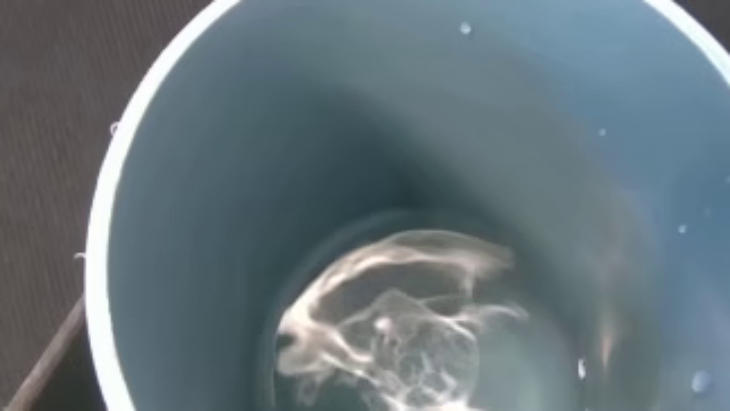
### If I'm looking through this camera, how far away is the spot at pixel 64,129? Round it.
19 cm

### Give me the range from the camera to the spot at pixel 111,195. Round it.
9 cm

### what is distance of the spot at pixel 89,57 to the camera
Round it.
20 cm

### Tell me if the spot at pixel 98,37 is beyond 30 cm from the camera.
no

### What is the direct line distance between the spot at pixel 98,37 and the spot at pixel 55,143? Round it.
3 cm

